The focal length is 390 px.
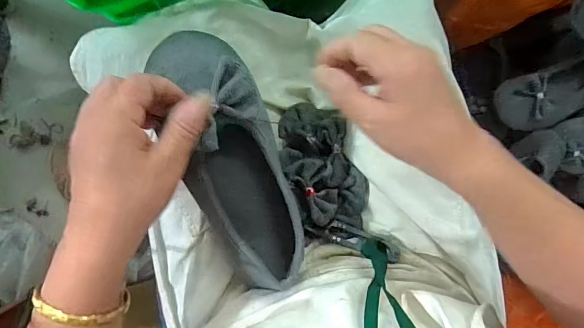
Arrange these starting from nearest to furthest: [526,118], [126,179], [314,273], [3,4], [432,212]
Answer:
[126,179], [314,273], [432,212], [526,118], [3,4]

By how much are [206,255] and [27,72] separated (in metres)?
0.694

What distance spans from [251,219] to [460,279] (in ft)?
0.719

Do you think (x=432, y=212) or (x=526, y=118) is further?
(x=526, y=118)

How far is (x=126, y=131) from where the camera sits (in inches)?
10.00

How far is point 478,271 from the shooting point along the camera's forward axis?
15.50 inches

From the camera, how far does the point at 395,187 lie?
400mm

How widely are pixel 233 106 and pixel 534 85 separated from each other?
22.23 inches

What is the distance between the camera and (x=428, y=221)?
1.291ft

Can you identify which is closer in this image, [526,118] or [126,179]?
[126,179]

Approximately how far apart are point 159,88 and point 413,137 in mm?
187

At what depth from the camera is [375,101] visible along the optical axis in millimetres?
274

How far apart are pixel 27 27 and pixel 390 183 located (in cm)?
81.6

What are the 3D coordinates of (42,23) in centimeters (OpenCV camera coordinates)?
(-52.4, -29.6, 81.5)

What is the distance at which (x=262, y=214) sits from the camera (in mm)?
368

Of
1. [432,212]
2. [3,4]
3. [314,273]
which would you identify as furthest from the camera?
[3,4]

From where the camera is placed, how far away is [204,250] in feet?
1.256

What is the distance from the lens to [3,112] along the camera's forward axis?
0.786 m

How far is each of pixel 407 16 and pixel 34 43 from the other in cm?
78.3

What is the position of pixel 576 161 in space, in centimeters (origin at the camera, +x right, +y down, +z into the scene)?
(47.7, -0.4, 65.1)

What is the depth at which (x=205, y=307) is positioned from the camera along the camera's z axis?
1.255ft

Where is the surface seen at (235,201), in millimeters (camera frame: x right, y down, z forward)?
(-53, 36, 365)

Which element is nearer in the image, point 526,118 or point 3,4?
point 526,118
